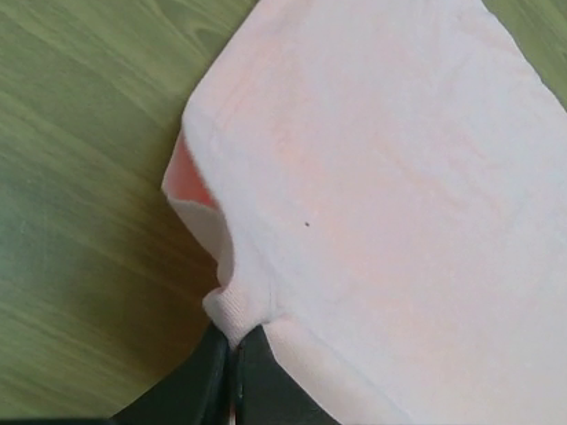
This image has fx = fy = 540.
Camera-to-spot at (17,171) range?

9.0 inches.

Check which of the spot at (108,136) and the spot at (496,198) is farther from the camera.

The spot at (496,198).

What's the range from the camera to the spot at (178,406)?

3.3 inches.

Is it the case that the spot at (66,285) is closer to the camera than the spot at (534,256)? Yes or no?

Yes.

